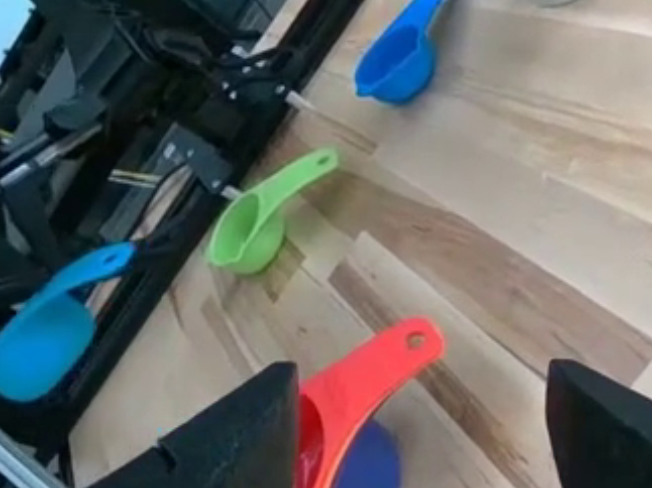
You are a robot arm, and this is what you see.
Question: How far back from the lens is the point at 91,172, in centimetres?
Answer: ~96.9 centimetres

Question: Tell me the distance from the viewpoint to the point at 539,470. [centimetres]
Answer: ~27.7 centimetres

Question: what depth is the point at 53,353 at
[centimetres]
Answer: ~37.7 centimetres

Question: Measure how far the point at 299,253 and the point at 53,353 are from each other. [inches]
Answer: ~7.7 inches

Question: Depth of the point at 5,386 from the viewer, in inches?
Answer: ~14.7 inches

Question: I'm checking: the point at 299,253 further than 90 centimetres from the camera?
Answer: no

